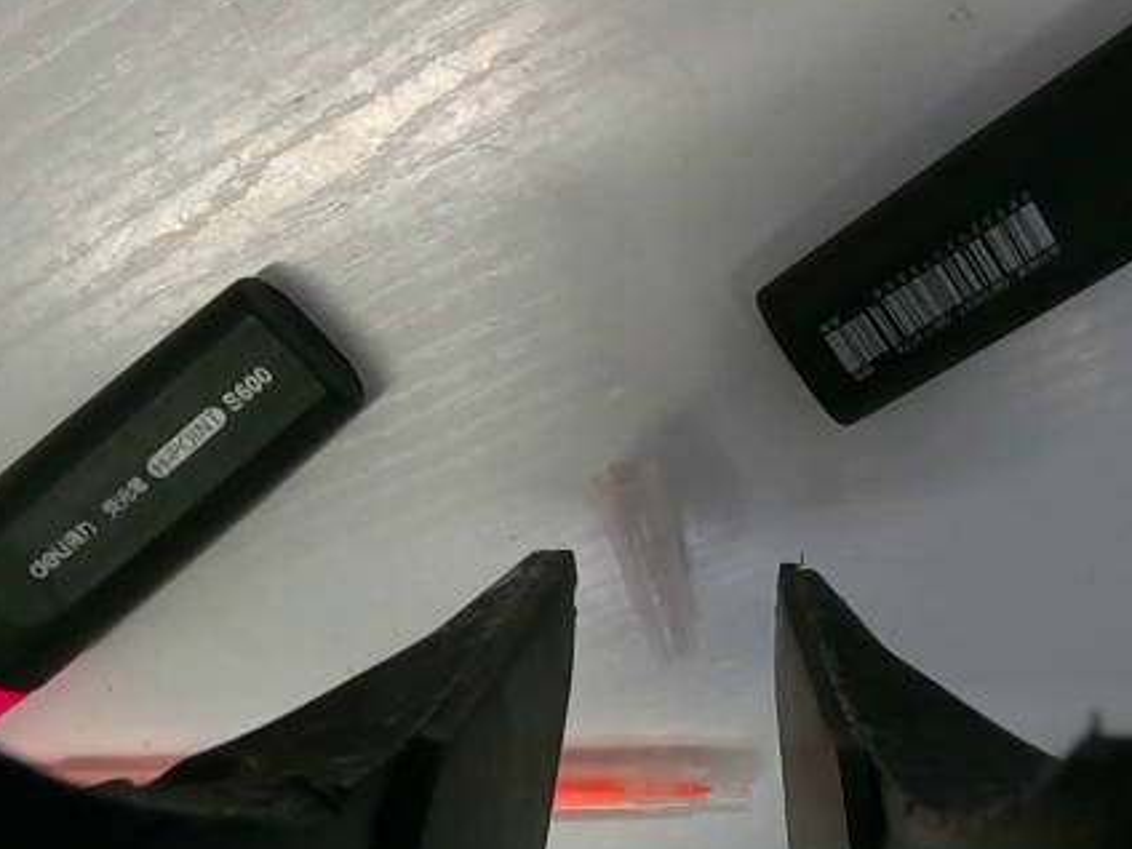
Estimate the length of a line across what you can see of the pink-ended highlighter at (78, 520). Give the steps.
True size: about 2.6 cm
Opposite edges: (25, 457), (144, 598)
Size in the image = sqrt((144 - 25)^2 + (598 - 457)^2) = 185 px
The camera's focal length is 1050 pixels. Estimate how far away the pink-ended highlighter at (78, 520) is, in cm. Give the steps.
Depth = focal length * true size / size in the image = 1050 * 2.6 / 185 = 14.8 cm
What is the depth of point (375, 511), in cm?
16.3
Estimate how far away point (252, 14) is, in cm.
13.6
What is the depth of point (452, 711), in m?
0.089
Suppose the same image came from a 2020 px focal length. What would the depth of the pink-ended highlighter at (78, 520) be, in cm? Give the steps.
Depth = focal length * true size / size in the image = 2020 * 2.6 / 185 = 28.4 cm
